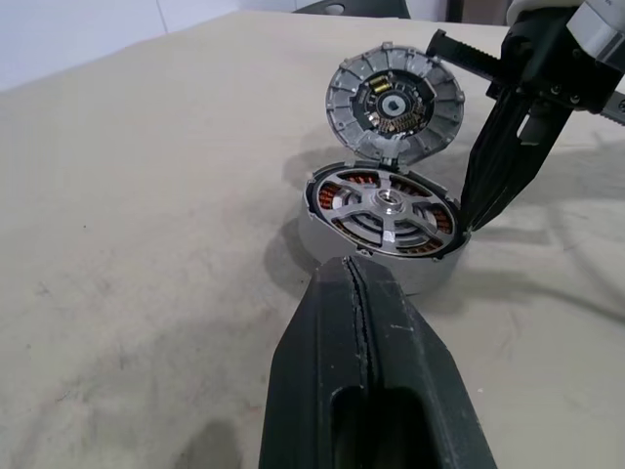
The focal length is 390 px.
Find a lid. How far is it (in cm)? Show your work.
Location: (394, 102)
Opposite edges: (334, 132), (453, 77)
Apparent size = sqrt((453 - 334)^2 + (132 - 77)^2) = 131 px
Physical size: about 7.6 cm
Distance = focal length * physical size / apparent size = 390 * 7.6 / 131 = 22.6 cm
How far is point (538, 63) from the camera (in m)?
0.176
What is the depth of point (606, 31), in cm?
15.3
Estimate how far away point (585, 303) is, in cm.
19.2
